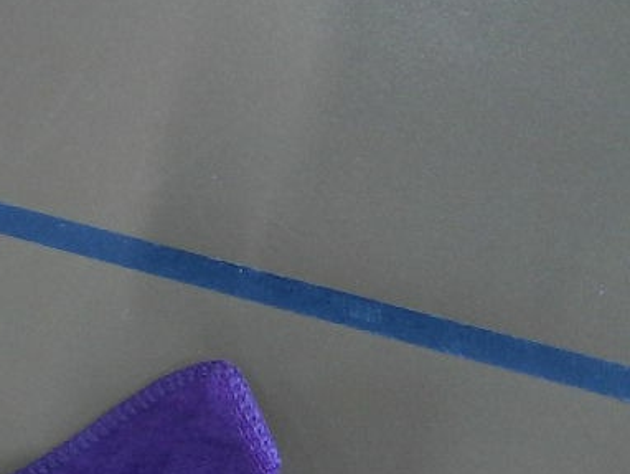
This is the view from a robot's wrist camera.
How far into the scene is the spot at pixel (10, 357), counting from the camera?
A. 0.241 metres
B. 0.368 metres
A
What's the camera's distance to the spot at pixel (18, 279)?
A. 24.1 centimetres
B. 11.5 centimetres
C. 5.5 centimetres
A
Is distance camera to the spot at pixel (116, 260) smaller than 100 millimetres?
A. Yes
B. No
B
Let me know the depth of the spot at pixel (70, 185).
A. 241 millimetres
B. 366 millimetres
A
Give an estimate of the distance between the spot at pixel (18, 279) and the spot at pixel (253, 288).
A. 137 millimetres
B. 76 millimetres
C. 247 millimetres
B
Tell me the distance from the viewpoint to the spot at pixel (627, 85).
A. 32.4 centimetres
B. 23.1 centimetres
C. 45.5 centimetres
B
